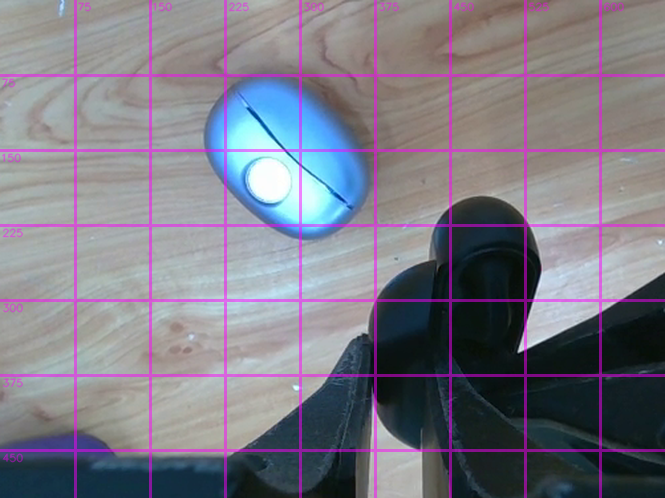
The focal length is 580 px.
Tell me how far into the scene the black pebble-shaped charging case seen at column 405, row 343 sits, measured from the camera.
11.8 centimeters
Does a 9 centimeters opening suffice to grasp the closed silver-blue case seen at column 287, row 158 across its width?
Yes
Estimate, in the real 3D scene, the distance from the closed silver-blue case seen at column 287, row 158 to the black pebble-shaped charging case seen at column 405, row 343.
10.8 centimeters
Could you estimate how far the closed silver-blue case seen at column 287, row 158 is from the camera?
20.1 centimeters
